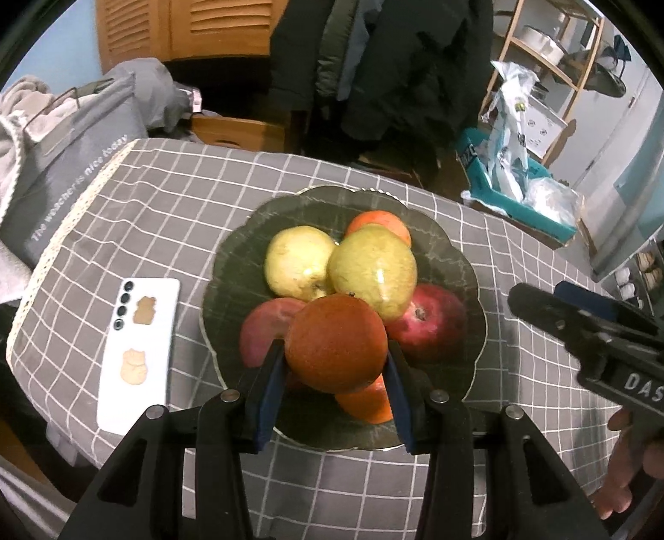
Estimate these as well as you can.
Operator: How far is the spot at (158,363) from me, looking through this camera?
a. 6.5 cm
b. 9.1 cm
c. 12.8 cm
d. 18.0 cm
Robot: d. 18.0 cm
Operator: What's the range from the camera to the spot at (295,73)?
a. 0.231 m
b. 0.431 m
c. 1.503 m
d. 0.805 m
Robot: b. 0.431 m
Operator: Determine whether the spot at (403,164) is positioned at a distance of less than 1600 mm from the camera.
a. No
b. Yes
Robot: b. Yes
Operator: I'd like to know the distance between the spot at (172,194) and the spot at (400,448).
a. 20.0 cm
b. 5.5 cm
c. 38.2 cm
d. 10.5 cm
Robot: c. 38.2 cm
